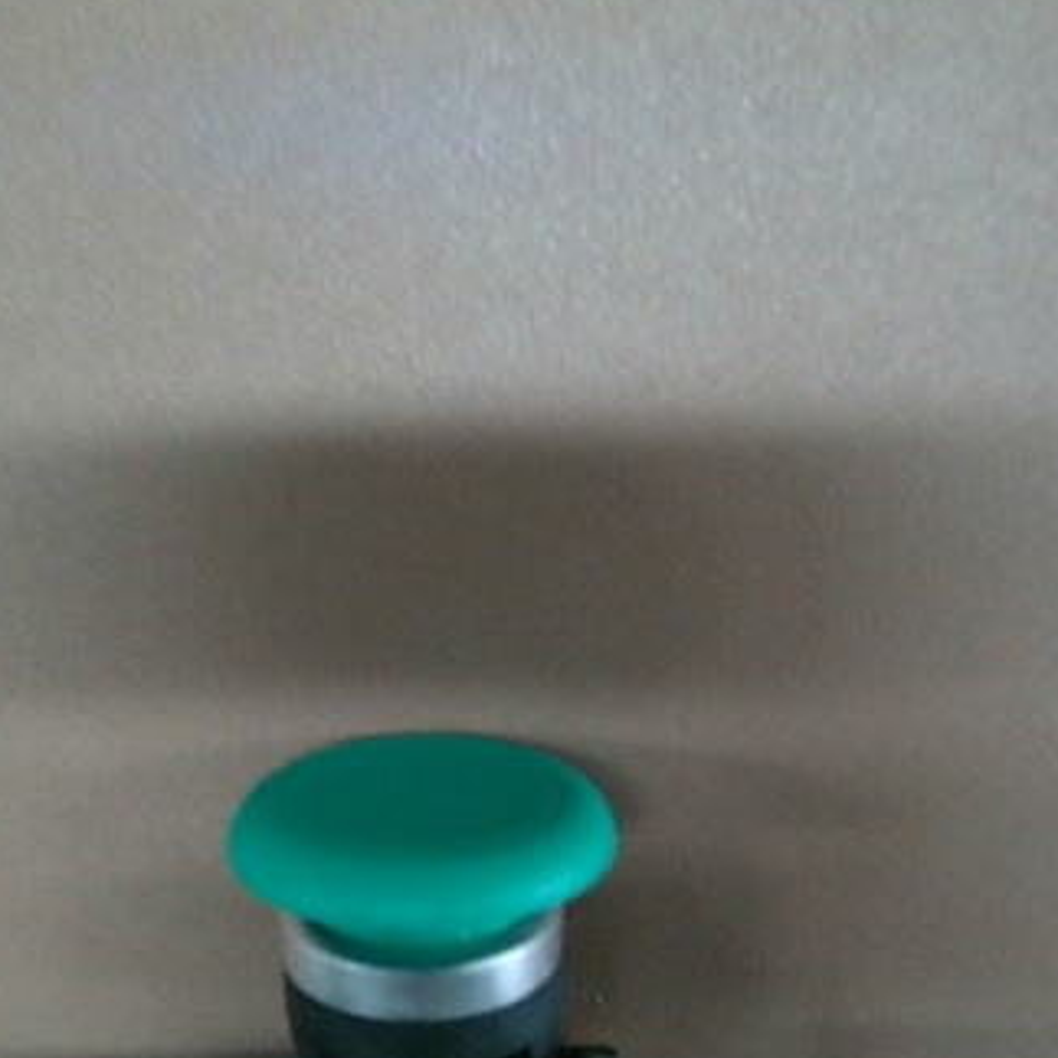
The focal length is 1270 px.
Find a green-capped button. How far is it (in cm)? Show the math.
Position in the image: (414, 843)
Edge pixels: (230, 851), (614, 851)
Size in the image = 614 - 230 = 384 px
Physical size ≈ 3.8 cm
Distance from the camera = focal length × physical size / size in the image = 1270 × 3.8 / 384 = 12.6 cm
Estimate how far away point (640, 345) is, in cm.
13.3
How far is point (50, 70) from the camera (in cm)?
12.9
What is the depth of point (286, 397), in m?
0.136
